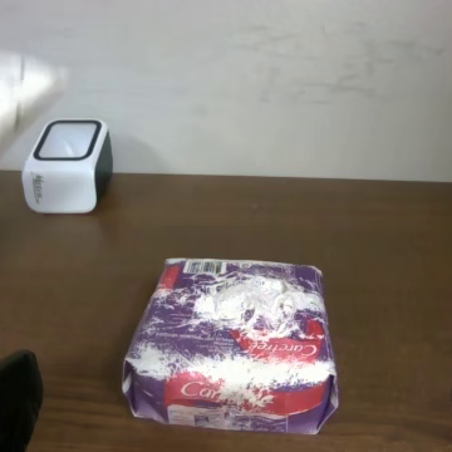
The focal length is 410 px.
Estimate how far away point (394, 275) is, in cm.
41.4
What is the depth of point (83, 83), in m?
0.575
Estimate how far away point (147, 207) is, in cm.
53.9
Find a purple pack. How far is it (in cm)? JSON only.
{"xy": [229, 364], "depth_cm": 24.1}
